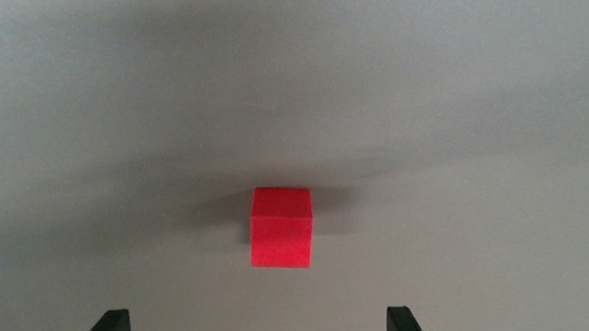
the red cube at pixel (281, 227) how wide ~3.5 centimetres
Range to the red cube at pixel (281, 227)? ~24.4 centimetres
